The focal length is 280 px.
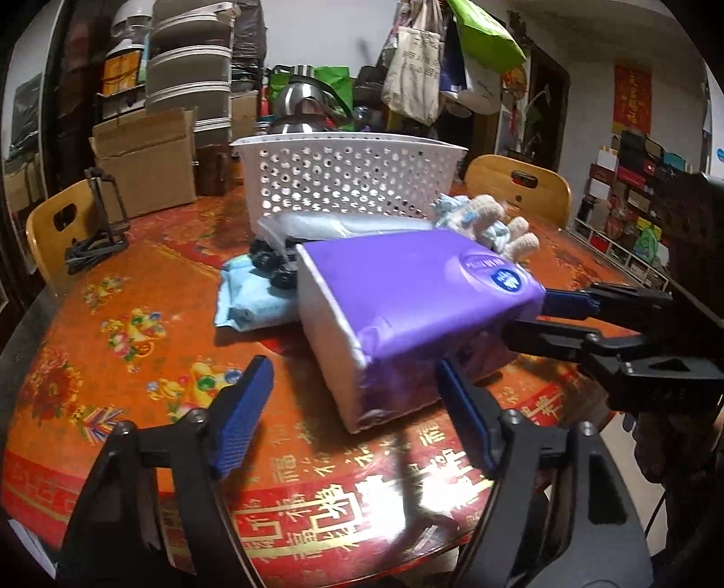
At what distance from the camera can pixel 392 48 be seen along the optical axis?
761 millimetres

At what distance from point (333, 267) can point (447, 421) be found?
0.111m

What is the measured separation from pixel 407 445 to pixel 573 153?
3.536 meters

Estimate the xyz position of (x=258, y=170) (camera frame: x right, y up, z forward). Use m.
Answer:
(-0.105, 0.124, 0.271)

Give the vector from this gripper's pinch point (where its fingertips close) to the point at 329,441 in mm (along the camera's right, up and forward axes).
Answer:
(-13, -50, 4)

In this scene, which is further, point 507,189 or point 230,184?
point 507,189

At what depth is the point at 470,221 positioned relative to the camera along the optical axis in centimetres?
20.6

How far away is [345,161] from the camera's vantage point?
0.288m

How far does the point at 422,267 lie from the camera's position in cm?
13.7

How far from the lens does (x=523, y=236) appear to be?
0.228 m

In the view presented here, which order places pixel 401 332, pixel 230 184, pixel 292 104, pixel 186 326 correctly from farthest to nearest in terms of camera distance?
pixel 230 184
pixel 292 104
pixel 186 326
pixel 401 332

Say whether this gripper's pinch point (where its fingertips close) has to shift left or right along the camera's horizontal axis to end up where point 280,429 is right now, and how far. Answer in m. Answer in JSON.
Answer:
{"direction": "left", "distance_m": 0.042}

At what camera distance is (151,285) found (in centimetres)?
24.2

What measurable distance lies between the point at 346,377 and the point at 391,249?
0.249 feet

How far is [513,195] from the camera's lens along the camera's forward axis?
2.658ft

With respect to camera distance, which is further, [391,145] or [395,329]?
[391,145]

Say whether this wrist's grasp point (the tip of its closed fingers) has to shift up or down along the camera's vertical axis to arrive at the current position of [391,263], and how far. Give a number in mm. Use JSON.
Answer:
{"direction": "up", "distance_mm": 46}

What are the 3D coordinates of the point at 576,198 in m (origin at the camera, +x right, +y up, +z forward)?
(2.475, 0.974, 2.258)

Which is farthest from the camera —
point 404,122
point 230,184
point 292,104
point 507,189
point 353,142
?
point 404,122

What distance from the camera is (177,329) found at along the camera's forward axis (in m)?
0.194

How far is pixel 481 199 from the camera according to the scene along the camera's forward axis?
214 mm

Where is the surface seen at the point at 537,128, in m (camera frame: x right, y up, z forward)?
(1.668, 1.434, 1.821)

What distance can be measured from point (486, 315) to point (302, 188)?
0.247m

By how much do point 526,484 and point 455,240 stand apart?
0.508 feet

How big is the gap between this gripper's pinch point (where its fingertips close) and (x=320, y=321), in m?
0.024

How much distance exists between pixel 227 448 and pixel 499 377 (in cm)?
17.7
